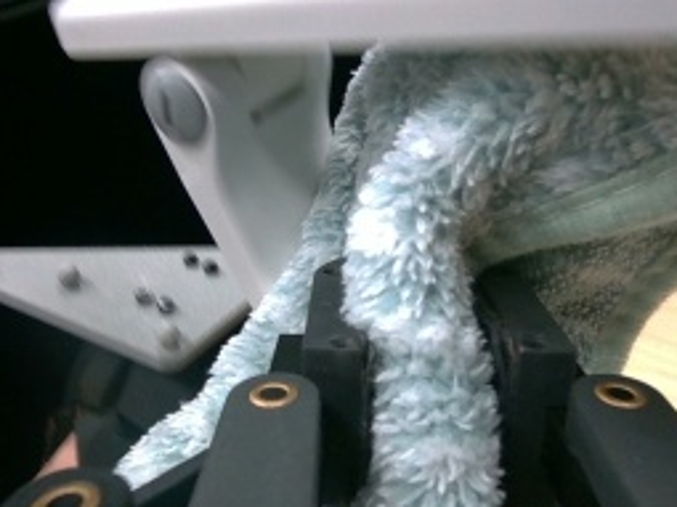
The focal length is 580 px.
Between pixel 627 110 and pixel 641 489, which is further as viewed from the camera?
pixel 627 110

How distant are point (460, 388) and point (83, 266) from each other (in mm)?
135

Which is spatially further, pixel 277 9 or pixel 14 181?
pixel 14 181

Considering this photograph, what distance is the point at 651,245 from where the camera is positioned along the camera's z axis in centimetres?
9.1

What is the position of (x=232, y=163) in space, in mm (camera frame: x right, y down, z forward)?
(-22, -18, 119)

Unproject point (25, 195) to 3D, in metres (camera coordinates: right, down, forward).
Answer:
(-0.561, -0.105, 1.057)

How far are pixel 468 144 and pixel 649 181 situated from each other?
0.088 feet

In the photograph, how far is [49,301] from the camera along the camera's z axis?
6.48 inches

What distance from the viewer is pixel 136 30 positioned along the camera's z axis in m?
0.105

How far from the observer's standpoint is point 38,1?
1.000 m

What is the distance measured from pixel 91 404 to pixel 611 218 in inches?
5.46

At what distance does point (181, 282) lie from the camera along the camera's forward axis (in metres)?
0.174

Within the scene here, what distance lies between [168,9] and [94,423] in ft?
0.377

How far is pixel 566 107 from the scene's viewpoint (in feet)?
0.261

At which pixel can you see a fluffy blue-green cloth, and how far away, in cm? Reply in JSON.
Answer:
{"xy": [423, 306], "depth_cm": 7.7}

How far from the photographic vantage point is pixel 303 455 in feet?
0.197

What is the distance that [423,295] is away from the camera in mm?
77

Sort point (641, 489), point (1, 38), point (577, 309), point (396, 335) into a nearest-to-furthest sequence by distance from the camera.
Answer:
1. point (641, 489)
2. point (396, 335)
3. point (577, 309)
4. point (1, 38)
